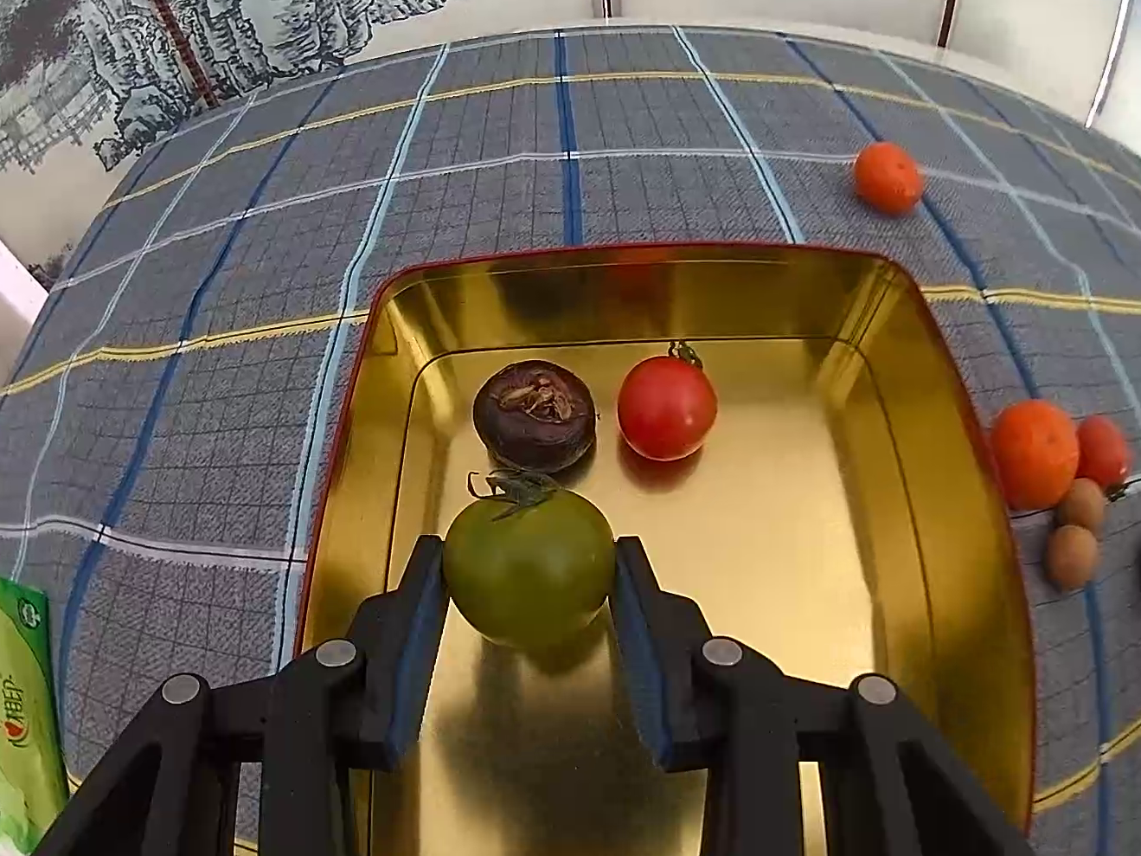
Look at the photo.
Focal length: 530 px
Input: Suppose a cable pulls the dark brown fruit at (x=535, y=415) and the green fruit at (x=531, y=552) toward the lens at the same speed. Does the dark brown fruit at (x=535, y=415) arrive first?
Output: no
Input: To make 'the green fruit at (x=531, y=552) is ___ the camera than the dark brown fruit at (x=535, y=415)' false, which would you put in the blank, farther from or closer to?
Output: farther from
Input: If the image is revealed gradually from the bottom up, which of the dark brown fruit at (x=535, y=415) or the green fruit at (x=531, y=552) appears first?
Output: the green fruit
